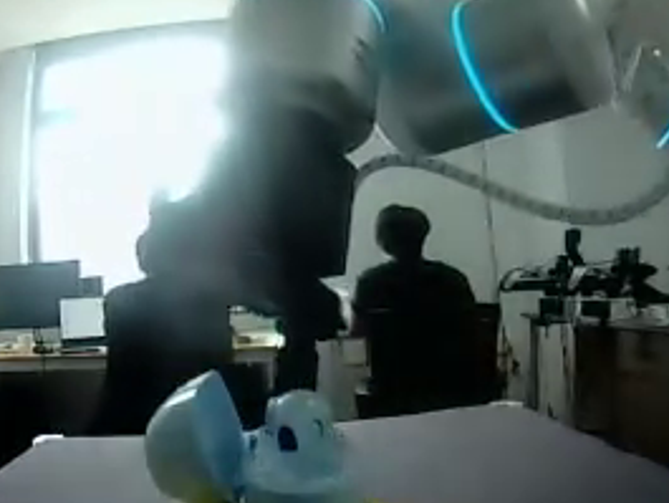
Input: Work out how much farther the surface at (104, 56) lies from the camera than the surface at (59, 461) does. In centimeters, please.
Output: approx. 223.9 cm
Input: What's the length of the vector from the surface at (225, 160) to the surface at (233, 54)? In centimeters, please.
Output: approx. 6.3 cm
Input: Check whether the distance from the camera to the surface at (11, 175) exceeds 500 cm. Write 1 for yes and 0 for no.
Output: 0
